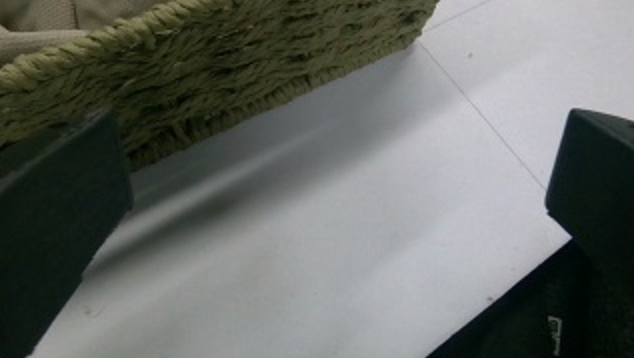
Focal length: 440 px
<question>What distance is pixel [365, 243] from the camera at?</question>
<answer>157 millimetres.</answer>
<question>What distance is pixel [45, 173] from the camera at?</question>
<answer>65 millimetres.</answer>
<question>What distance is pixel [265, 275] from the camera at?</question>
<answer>147 millimetres.</answer>
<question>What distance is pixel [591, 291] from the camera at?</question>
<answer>163 millimetres.</answer>
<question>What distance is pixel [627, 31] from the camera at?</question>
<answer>223 millimetres.</answer>
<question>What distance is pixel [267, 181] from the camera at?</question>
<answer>160 millimetres.</answer>
